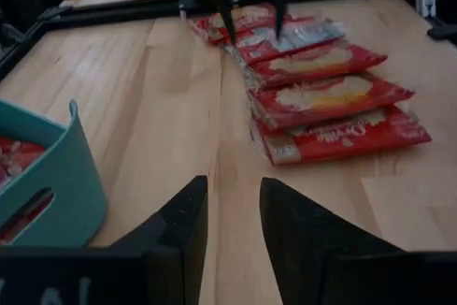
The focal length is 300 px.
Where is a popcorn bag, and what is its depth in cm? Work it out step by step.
Location: (307, 103)
Edges: (253, 111), (403, 89)
Size in the image = √((403 − 253)² + (111 − 89)²) = 152 px
Real size ≈ 16.6 cm
Distance = focal length × real size ÷ size in the image = 300 × 16.6 ÷ 152 = 32.8 cm
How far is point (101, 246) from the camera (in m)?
0.263
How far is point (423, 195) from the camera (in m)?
0.262
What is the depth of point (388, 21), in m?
0.490
